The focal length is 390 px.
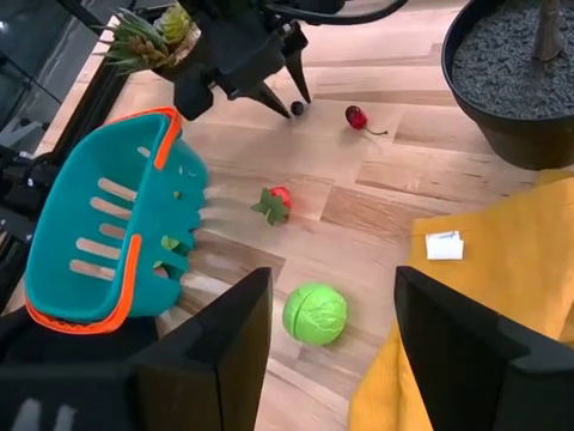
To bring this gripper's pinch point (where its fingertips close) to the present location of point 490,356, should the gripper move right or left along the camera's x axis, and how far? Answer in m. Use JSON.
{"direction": "right", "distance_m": 0.017}

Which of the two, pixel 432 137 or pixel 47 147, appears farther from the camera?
pixel 47 147

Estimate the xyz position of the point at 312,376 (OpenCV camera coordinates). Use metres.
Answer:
(0.022, 0.133, 0.319)

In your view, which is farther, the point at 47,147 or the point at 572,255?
the point at 47,147

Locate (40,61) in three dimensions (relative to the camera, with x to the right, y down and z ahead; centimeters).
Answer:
(-197.7, -123.2, 316.7)

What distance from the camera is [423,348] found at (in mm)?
84

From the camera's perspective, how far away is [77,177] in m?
0.464

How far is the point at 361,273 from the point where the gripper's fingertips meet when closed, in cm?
23.0

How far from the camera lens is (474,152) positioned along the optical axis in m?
0.320

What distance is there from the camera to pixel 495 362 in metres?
0.058

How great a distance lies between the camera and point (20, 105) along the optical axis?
2997mm

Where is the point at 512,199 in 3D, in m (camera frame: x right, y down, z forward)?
(0.156, -0.011, 0.261)

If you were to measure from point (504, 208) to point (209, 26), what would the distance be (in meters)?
0.297

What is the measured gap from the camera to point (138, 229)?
0.354 m

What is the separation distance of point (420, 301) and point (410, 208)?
259mm

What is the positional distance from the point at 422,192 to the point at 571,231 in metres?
0.120

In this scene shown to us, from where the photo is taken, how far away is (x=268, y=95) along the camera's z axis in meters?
0.407

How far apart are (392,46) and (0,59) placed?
352.0cm

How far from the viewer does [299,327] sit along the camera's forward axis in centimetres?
30.1

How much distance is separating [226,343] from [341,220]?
30.2cm

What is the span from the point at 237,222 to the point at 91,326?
0.169 metres

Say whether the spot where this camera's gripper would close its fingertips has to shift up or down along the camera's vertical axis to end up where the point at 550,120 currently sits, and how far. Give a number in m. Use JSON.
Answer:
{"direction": "up", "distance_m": 0.071}

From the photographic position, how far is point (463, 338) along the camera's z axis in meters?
0.067

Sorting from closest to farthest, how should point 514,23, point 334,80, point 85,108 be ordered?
point 514,23 → point 334,80 → point 85,108

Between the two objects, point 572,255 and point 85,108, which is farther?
point 85,108

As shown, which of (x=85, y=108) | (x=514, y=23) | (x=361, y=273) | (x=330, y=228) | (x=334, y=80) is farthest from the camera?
(x=85, y=108)

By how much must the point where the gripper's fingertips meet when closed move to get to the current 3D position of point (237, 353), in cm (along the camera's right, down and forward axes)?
(-2.4, 0.6, -3.9)
